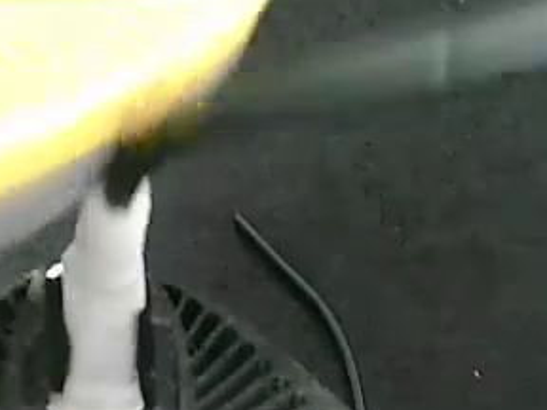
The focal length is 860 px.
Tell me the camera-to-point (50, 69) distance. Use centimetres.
7.9 centimeters
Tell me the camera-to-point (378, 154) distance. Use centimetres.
24.7 centimeters
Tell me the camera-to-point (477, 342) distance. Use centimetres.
23.6 centimeters
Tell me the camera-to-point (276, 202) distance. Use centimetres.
24.1 centimeters
